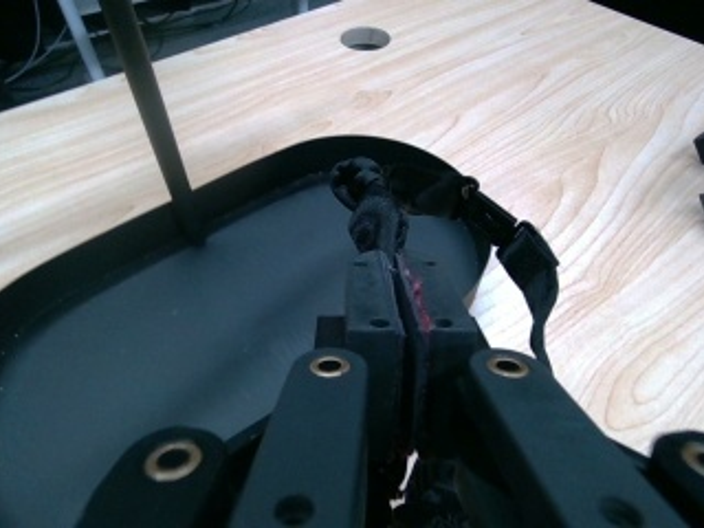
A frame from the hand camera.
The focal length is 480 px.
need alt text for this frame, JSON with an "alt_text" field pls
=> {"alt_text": "Black robot gripper holding a black strap over a dark tray on a light wooden table"}
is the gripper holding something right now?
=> Yes, it's gripping part of a black strap.
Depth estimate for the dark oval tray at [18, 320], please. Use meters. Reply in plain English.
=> Somewhere near 0.247 m.
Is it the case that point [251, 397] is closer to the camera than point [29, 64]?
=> Yes.
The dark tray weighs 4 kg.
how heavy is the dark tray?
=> The dark tray weighs 4 kg.
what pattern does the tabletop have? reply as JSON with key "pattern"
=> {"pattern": "wood grain"}
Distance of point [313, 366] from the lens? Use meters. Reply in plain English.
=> Roughly 0.071 m from the viewpoint.
